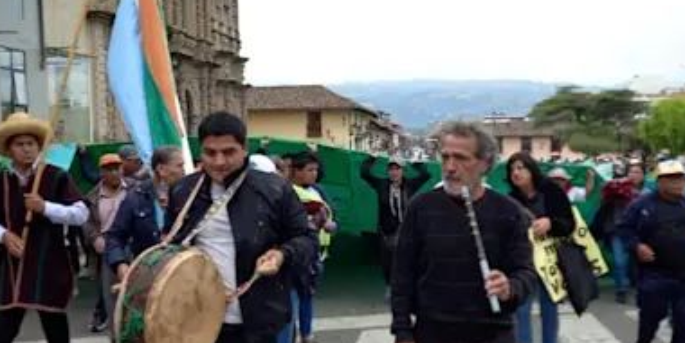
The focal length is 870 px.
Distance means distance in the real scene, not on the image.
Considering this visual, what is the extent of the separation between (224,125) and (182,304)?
0.81 m

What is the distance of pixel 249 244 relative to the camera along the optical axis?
3.90 metres

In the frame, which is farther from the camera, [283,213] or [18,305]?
[18,305]

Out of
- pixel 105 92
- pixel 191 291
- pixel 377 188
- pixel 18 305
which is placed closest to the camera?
pixel 191 291

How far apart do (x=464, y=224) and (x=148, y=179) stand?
9.77 feet

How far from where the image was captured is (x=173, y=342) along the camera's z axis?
364 cm

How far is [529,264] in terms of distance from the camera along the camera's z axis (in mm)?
3887

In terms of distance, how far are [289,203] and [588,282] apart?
11.2 ft

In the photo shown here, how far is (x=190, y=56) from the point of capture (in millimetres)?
47527

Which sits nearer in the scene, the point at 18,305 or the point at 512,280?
the point at 512,280

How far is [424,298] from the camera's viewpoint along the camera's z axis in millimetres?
3886

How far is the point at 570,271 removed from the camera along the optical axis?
6570 mm

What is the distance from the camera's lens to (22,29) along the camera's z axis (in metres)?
21.4

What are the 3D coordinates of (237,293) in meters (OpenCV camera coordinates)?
(-0.47, 0.54, 3.85)

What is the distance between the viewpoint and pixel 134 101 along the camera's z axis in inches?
269

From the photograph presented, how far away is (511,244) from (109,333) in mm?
5698

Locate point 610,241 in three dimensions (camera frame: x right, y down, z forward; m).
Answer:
(3.32, 0.86, 10.87)

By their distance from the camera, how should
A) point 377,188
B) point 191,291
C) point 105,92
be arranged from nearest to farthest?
point 191,291 < point 377,188 < point 105,92

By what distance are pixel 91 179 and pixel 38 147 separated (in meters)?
6.09

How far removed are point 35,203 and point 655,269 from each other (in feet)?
15.7

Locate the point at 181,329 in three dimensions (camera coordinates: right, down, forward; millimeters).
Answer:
(-683, 668, 3663)

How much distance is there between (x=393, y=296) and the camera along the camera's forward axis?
3.96 meters
